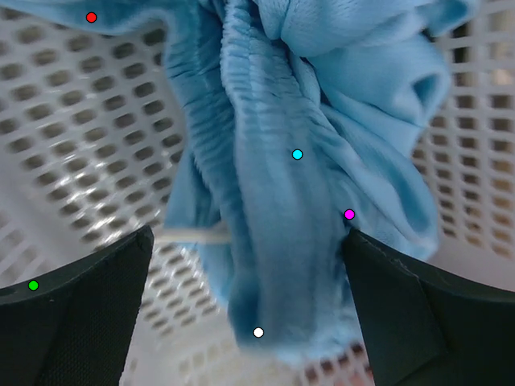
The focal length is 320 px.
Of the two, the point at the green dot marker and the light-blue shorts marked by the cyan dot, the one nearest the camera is the point at the green dot marker.
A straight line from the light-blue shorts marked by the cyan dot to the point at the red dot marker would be 0.107 meters long.
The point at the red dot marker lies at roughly 0.135 meters from the camera.
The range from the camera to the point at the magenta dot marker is 0.132 meters.
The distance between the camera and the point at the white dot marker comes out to 0.135 meters.
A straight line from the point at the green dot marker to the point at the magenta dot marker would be 0.110 meters long.
